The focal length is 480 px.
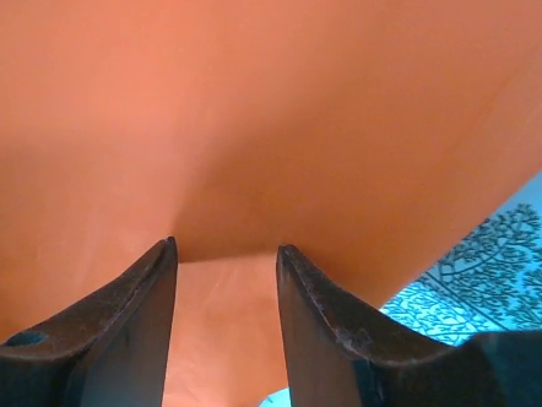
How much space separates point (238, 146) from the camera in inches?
5.28

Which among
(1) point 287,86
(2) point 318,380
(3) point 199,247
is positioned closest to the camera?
(2) point 318,380

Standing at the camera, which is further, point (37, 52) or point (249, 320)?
point (249, 320)

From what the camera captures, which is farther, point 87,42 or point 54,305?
point 54,305

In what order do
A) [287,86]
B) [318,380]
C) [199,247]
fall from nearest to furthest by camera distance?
[318,380]
[287,86]
[199,247]

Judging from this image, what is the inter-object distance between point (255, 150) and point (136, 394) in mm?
71

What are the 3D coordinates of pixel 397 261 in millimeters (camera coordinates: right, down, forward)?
(37, 17, 146)

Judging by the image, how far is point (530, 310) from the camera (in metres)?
0.135

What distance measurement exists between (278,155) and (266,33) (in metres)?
0.032

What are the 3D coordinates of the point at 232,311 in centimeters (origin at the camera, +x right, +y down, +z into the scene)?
(-1.3, 3.5, 15.6)

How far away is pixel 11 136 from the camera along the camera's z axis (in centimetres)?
14.0

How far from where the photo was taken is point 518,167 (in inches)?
5.05

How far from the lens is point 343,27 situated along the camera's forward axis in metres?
0.121

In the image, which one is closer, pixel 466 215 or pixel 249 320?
pixel 466 215

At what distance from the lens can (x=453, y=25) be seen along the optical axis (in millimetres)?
118

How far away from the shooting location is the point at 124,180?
14.3 cm

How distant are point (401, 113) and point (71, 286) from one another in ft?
0.386

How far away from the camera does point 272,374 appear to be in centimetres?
16.9

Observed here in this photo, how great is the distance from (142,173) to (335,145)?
5.7 cm

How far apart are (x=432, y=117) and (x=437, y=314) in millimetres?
61

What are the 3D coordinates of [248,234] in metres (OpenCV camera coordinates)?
(-0.007, 0.009, 0.145)

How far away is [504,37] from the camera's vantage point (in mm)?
117

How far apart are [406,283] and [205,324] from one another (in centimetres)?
6.5
